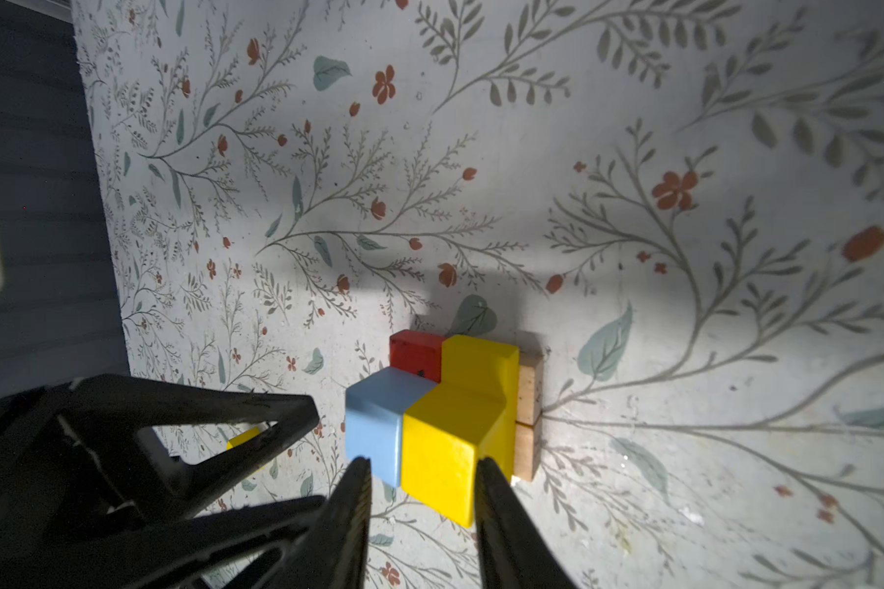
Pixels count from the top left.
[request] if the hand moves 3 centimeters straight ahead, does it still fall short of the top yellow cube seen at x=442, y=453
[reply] No
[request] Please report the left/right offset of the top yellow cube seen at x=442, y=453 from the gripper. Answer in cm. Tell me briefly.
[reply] I'd say 0.8 centimeters right.
